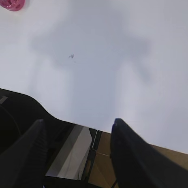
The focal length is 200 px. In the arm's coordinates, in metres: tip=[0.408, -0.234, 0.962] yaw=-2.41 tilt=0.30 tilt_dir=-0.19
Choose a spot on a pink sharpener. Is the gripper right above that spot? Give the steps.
Pink sharpener: pixel (9, 0)
Where the gripper would land: (96, 78)
Error right in the image ≈ -0.122 m
Error up in the image ≈ 0.108 m
Image right, in the arm's axes = (cos(yaw), sin(yaw)) = (cos(-2.41), sin(-2.41)) = (-0.744, -0.668)
Image up, in the arm's axes = (-sin(yaw), cos(yaw)) = (0.668, -0.744)
Move = error right * image right + error up * image up = -0.122 * (-0.744, -0.668) + 0.108 * (0.668, -0.744) = (0.163, 0.001) m
Goal = tip + move = (0.408, -0.234) + (0.163, 0.001) = (0.571, -0.233) m
Distance to move = sqrt(0.163^2 + 0.001^2) = 0.163 m
Lined up (within 0.02 m)? 0.163 >= 0.02, so no
